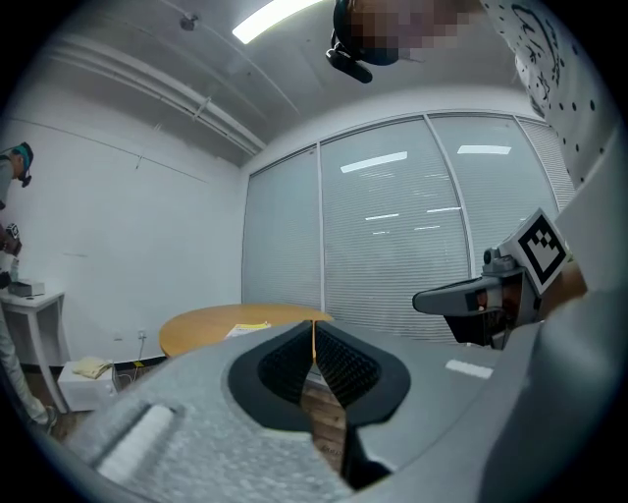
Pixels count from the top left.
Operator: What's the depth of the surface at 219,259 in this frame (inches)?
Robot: 67.4
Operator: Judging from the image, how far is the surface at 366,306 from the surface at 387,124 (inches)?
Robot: 67.4
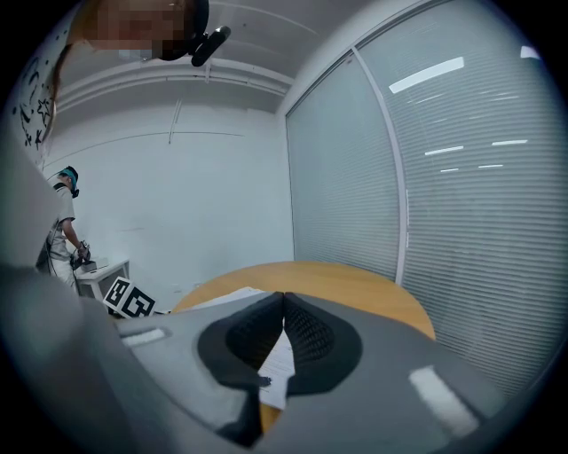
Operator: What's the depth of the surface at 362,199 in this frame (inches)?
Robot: 30.7
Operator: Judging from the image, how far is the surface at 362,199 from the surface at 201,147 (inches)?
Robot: 68.6
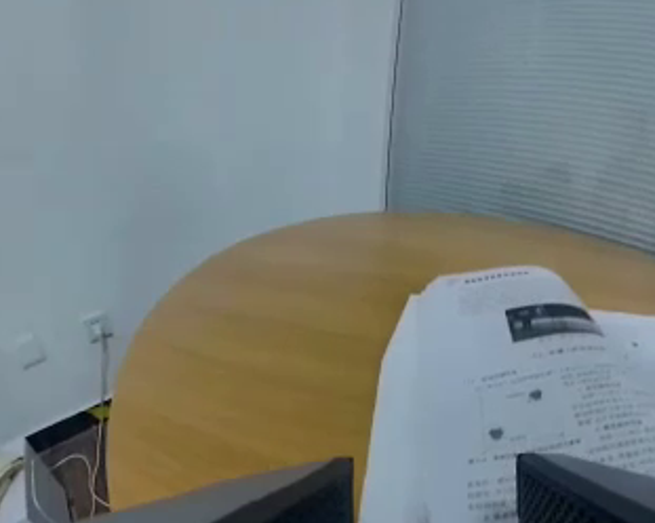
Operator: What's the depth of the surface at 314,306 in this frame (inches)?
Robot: 13.0
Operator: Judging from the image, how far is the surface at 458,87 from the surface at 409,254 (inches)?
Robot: 32.8
